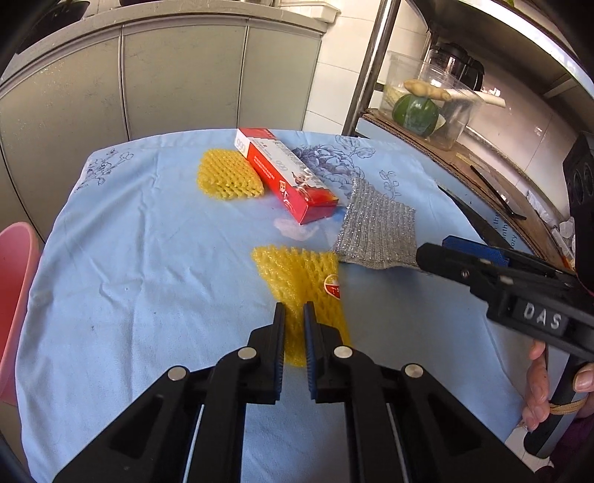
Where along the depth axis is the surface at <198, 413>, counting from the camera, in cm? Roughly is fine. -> 6 cm
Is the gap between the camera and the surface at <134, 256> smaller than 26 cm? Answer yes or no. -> yes
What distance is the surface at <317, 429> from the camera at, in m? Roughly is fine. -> 0.10 m
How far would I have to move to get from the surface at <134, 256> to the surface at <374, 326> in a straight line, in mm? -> 187 mm
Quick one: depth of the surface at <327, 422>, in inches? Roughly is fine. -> 4 in
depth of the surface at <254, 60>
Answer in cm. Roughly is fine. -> 57 cm
